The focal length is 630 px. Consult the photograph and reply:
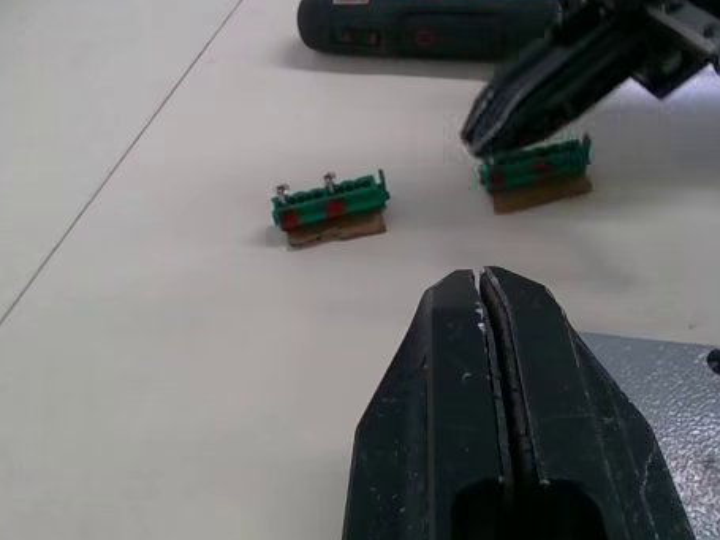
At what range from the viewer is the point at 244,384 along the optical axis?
0.708 ft

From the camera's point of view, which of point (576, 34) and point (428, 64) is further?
point (428, 64)

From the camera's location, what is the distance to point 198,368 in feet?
0.734

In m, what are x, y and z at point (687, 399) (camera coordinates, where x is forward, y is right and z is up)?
(0.137, 0.075, -0.030)

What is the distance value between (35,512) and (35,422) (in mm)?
33

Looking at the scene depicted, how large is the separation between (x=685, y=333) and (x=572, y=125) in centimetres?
12.1

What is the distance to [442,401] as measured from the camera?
0.065 meters

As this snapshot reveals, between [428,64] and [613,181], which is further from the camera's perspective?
[428,64]

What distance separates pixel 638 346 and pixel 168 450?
0.145 meters

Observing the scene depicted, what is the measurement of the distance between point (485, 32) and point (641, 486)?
0.949ft

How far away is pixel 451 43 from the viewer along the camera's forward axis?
31.5 cm

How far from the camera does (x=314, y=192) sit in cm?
25.2

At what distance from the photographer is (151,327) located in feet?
0.786

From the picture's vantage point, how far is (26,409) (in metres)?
0.224

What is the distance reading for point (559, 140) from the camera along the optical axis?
274 millimetres

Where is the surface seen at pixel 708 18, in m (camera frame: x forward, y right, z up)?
(0.192, 0.115, 0.084)

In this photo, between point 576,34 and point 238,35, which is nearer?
point 576,34
